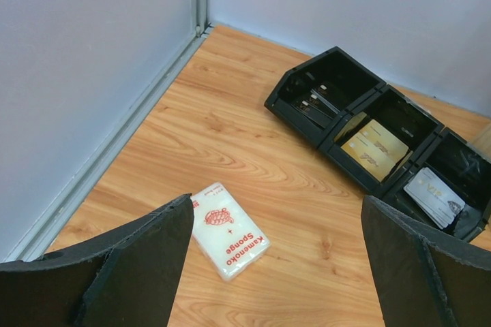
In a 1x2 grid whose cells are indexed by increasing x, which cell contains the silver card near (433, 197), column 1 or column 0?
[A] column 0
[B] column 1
B
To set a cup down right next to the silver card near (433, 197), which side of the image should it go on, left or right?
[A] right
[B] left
A
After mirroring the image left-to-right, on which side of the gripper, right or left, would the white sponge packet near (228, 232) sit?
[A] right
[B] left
A
